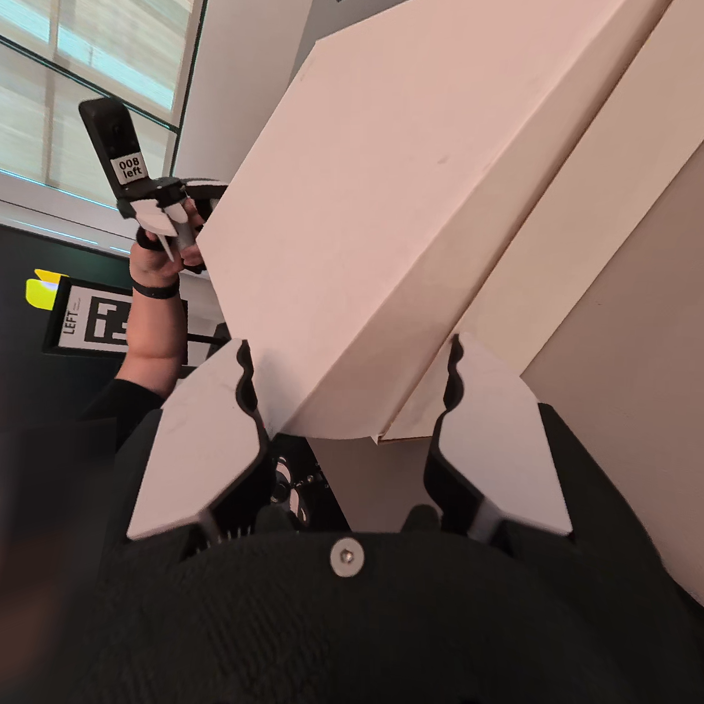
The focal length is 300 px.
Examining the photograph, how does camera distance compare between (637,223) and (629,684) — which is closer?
(629,684)

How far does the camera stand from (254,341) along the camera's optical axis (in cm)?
15.9

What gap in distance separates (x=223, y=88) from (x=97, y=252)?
1.858 metres

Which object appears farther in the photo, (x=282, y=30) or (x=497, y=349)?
(x=282, y=30)

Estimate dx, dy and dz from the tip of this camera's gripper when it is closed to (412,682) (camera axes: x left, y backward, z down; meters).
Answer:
(-0.009, 0.107, 0.050)

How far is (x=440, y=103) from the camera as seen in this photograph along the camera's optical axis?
12.6 cm

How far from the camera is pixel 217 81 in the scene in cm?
217.3

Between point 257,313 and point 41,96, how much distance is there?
9.879 feet

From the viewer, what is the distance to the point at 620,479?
0.534ft

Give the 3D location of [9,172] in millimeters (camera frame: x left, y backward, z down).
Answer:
(2280, -1965, -1192)

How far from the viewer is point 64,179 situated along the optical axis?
82.67 inches

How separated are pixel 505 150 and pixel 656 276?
0.134 m

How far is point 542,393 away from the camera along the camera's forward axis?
197 millimetres

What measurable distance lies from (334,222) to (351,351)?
0.072 metres

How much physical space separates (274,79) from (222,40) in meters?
0.389

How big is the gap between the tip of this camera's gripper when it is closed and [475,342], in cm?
5.7

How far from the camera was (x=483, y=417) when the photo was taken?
0.269 ft

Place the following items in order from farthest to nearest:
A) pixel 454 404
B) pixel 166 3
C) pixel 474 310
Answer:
pixel 166 3, pixel 474 310, pixel 454 404

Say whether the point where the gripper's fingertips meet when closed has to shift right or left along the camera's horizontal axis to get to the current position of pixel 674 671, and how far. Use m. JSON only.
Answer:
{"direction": "right", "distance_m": 0.046}

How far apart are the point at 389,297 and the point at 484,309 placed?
58 mm

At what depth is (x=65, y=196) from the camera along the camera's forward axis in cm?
211.9

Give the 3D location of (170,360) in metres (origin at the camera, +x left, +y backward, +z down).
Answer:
(0.335, -0.545, 0.017)

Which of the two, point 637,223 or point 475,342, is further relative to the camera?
point 637,223

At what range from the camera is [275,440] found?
1.603ft

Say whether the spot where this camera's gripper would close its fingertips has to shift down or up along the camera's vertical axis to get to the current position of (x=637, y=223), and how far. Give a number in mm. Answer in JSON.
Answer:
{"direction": "up", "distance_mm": 64}

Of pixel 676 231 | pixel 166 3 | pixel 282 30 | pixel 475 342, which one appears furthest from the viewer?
pixel 282 30

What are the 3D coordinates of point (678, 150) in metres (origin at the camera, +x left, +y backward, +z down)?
(-0.159, -0.143, -0.098)
